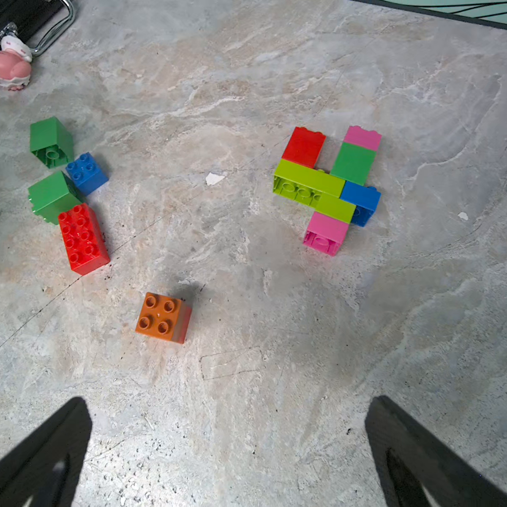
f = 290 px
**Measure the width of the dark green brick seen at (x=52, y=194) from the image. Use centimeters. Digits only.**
4.7

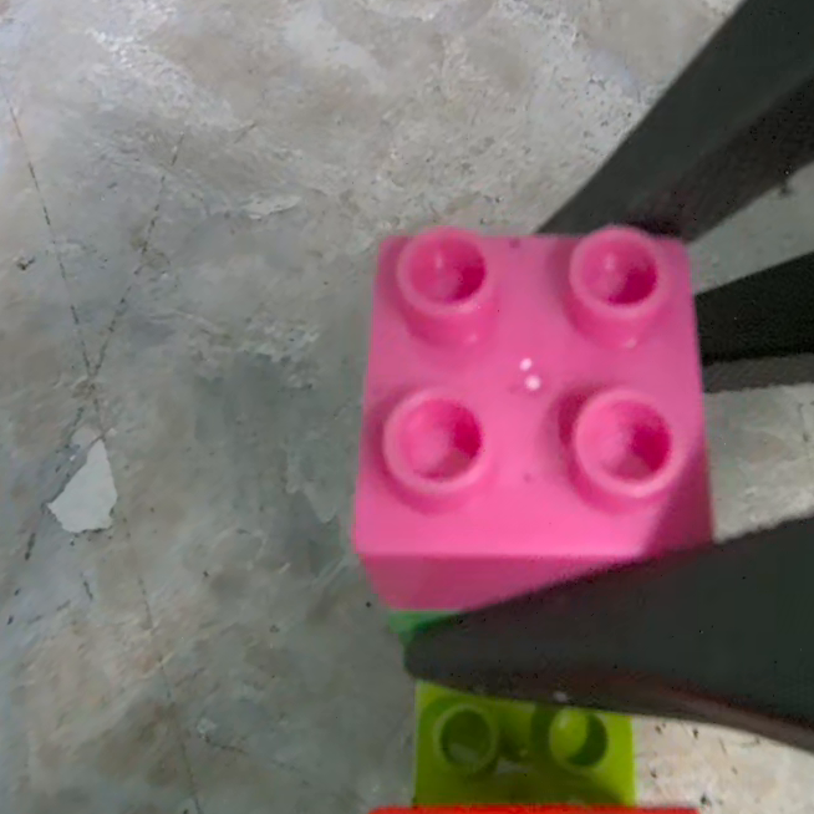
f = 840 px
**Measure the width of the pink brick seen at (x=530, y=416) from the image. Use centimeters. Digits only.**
3.3

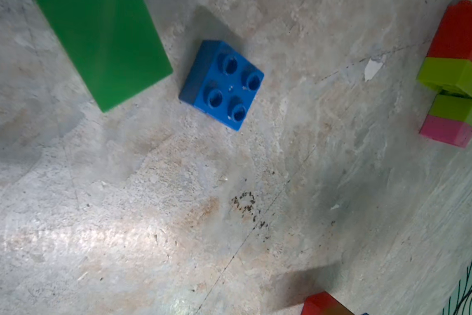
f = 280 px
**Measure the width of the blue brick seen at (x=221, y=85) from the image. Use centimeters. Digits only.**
3.6

